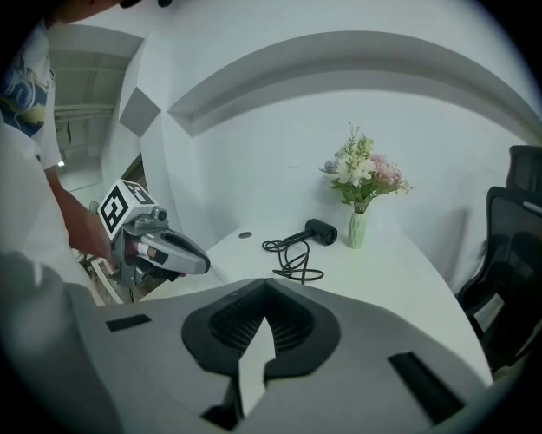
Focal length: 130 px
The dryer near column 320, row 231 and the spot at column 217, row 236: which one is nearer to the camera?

The dryer near column 320, row 231

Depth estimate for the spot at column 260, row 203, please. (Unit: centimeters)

64.4 centimeters

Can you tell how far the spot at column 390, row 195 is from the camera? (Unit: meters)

0.414 meters

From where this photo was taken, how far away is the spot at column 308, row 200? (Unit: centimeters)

55.1 centimeters

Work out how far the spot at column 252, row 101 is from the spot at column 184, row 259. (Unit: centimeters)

67.9 centimeters

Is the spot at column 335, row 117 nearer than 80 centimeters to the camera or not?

Yes

